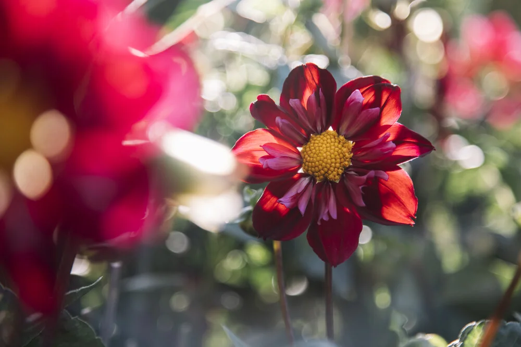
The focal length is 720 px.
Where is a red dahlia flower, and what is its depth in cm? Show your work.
Position in the image: (331, 160)
Edges: (315, 252), (348, 82)
Apparent size = √((348 - 315)² + (252 - 82)²) = 173 px
Physical size ≈ 6.4 cm
Distance from the camera = focal length × physical size / apparent size = 720 × 6.4 / 173 = 26.6 cm
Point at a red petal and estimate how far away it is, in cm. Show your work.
Position in the image: (256, 152)
Edges: (244, 135), (279, 179)
Apparent size = √((279 - 244)² + (179 - 135)²) = 56 px
Physical size ≈ 2.1 cm
Distance from the camera = focal length × physical size / apparent size = 720 × 2.1 / 56 = 27.0 cm
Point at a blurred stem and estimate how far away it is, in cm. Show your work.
Position in the image: (329, 300)
Edges: (328, 263), (330, 340)
Apparent size = √((330 - 328)² + (340 - 263)²) = 77 px
Physical size ≈ 2.8 cm
Distance from the camera = focal length × physical size / apparent size = 720 × 2.8 / 77 = 26.2 cm
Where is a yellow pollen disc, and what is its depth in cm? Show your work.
Position in the image: (326, 155)
Edges: (302, 169), (350, 141)
Apparent size = √((350 - 302)² + (169 - 141)²) = 56 px
Physical size ≈ 2.1 cm
Distance from the camera = focal length × physical size / apparent size = 720 × 2.1 / 56 = 27.0 cm
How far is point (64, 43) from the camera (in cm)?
20.0
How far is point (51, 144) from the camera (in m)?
0.20
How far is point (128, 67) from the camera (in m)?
0.21
